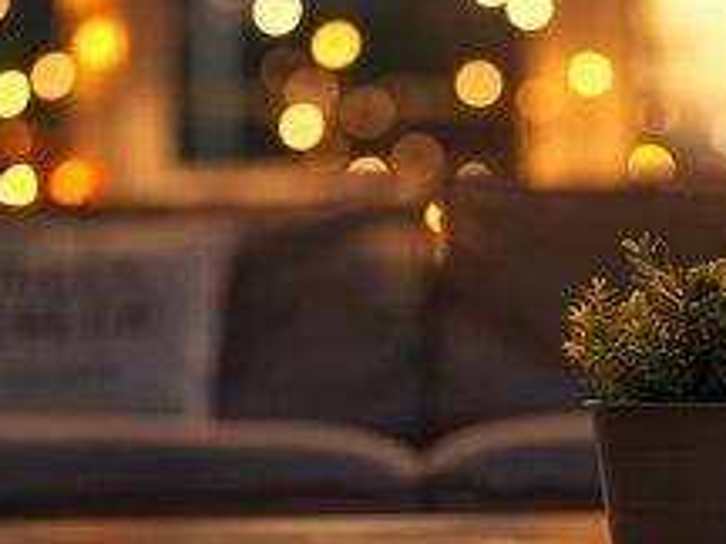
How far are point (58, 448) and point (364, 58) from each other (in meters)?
3.18

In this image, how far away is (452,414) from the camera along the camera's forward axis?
365 centimetres

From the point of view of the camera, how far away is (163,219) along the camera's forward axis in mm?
3861

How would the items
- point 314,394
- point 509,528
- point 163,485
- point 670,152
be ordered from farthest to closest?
point 670,152 → point 314,394 → point 163,485 → point 509,528

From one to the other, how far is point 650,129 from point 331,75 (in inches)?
34.2

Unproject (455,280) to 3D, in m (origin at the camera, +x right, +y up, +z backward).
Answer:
(0.14, -0.01, -3.75)

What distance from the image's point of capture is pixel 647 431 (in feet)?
5.26

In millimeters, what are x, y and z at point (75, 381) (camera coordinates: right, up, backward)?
(-418, -159, -3570)

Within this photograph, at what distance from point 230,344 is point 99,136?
2357 mm

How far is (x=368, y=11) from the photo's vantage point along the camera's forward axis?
6.17 meters

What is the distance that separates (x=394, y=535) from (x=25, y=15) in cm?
419

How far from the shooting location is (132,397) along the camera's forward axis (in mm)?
3544

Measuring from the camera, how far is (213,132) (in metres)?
6.17

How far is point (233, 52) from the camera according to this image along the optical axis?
617 centimetres

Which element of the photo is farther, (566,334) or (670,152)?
(670,152)

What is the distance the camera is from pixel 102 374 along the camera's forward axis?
357 cm

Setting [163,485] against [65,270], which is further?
[65,270]

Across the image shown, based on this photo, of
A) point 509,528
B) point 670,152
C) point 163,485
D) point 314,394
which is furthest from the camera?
point 670,152

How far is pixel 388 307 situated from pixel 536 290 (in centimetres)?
23

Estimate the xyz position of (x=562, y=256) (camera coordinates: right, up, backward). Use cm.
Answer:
(30, 2, -369)

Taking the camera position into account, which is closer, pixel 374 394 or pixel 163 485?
pixel 163 485

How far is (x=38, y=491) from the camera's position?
10.2 feet

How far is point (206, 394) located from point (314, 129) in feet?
8.52
